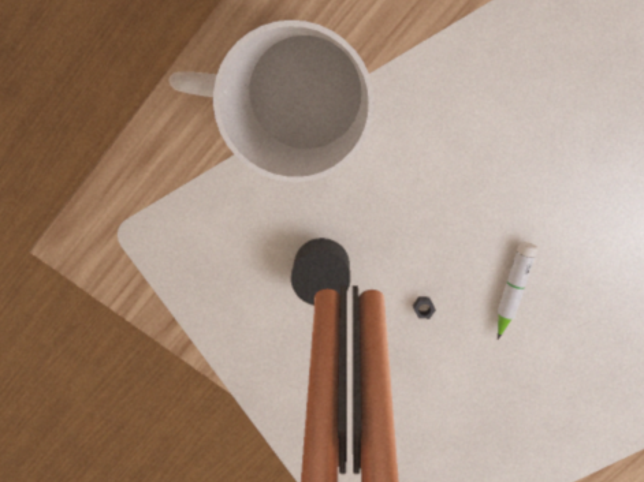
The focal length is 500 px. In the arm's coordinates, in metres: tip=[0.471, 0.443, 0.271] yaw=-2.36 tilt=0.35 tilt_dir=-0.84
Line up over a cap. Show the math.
Cap: pixel (319, 268)
Spot straight below the gripper: (342, 132)
Error right in the image: about -0.018 m
Error up in the image: about -0.099 m
Image right, in the arm's axes = (cos(yaw), sin(yaw)) = (cos(-2.36), sin(-2.36)) = (-0.710, -0.704)
Image up, in the arm's axes = (-sin(yaw), cos(yaw)) = (0.704, -0.710)
Move = error right * image right + error up * image up = -0.018 * (-0.710, -0.704) + (-0.099) * (0.704, -0.710) = (-0.057, 0.083) m
Target = tip + move = (0.471, 0.443) + (-0.057, 0.083) = (0.414, 0.526) m
Length of the move = sqrt((-0.057)^2 + 0.083^2) = 0.101 m
Lined up before moving (within 0.02 m)? 0.101 >= 0.02, so no
